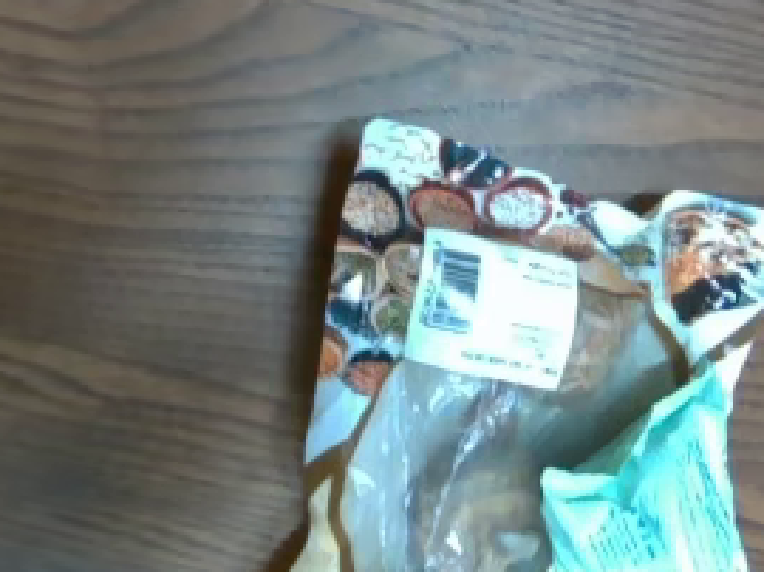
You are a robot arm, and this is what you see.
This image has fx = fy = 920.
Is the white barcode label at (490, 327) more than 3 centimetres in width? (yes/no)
yes
